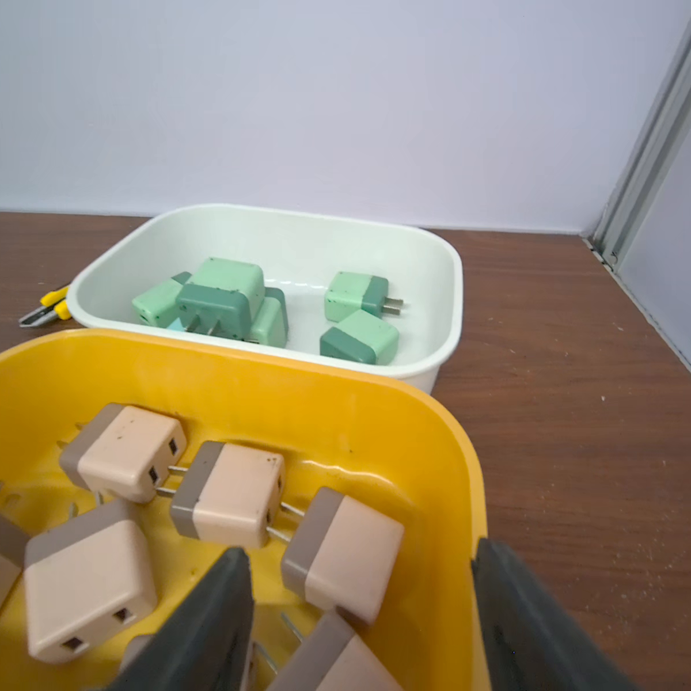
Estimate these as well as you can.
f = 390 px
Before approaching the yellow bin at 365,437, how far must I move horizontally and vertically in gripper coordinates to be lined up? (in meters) 0.008 meters to the right and 0.047 meters down.
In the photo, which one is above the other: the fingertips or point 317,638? The fingertips.
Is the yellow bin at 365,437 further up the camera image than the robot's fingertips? Yes.
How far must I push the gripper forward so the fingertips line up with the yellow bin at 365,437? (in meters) Approx. 0.105 meters.
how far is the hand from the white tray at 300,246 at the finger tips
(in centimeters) Approx. 27.9 centimeters.
